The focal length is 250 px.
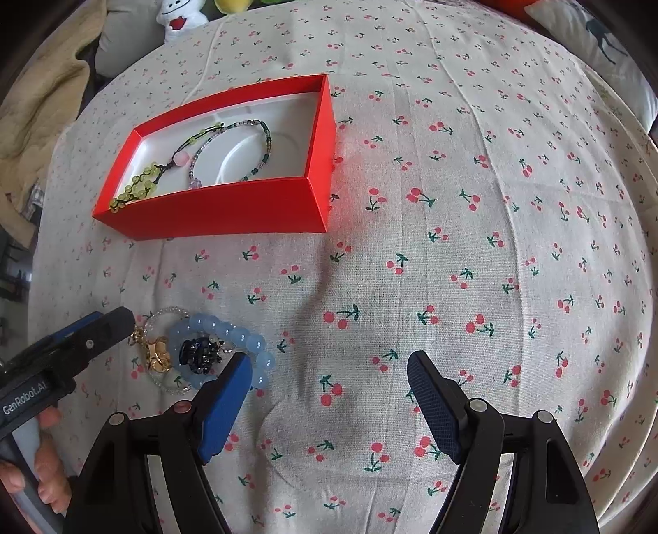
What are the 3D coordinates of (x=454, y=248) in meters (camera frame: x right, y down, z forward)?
(0.073, -0.024, 0.135)

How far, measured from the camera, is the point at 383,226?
0.14 m

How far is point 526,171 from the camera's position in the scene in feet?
0.46

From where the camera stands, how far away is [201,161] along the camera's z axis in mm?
138

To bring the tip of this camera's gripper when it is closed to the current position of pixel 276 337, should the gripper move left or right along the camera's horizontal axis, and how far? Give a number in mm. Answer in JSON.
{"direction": "left", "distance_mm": 32}

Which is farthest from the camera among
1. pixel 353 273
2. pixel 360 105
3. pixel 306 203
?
pixel 360 105

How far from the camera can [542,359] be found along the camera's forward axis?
0.11 metres

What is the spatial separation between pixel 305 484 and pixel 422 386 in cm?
8.8

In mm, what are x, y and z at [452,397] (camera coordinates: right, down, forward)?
(42, 37, 74)

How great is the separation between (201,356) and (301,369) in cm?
6.5

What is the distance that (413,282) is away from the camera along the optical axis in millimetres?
135

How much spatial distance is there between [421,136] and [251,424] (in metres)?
0.23

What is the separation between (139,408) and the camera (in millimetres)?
139

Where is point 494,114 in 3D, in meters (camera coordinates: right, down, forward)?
(0.149, -0.158, 0.152)

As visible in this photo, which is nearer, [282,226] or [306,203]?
[306,203]

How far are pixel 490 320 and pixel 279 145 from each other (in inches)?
6.31

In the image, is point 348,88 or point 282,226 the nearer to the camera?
point 282,226

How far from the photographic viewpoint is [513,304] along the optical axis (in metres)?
0.12

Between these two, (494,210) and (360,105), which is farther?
(360,105)

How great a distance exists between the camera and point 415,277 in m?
0.14

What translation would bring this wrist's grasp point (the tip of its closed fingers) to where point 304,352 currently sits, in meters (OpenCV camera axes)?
(-0.015, -0.002, 0.008)

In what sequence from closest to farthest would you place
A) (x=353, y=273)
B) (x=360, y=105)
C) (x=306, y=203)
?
(x=306, y=203)
(x=353, y=273)
(x=360, y=105)

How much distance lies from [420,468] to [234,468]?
112 millimetres

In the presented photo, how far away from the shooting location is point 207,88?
0.646ft

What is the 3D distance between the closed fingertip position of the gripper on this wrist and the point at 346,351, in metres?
0.009

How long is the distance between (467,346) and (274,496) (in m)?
0.14

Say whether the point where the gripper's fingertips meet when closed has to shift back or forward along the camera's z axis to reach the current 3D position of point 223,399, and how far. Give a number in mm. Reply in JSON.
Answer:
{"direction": "back", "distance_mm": 51}
